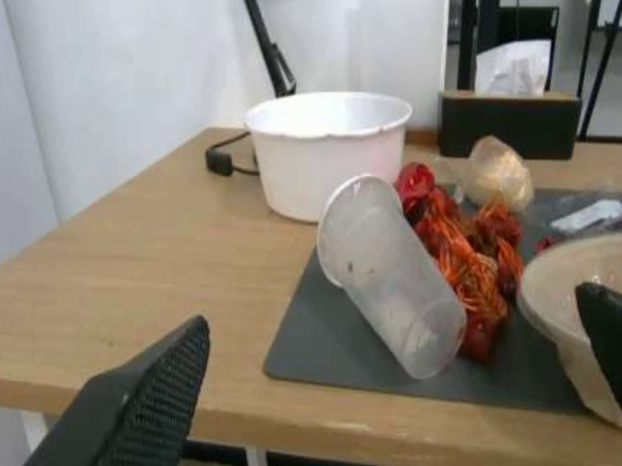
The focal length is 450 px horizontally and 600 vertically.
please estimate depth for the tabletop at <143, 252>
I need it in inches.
The camera is 20.8 in from the tabletop at <143, 252>.
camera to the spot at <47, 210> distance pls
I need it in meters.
It's roughly 1.078 m from the lens.
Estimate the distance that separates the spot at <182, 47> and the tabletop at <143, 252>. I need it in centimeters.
About 51.9 cm apart.
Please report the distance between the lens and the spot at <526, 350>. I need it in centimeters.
About 33.9 cm.
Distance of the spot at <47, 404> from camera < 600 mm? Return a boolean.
True
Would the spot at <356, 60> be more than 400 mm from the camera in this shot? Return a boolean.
True
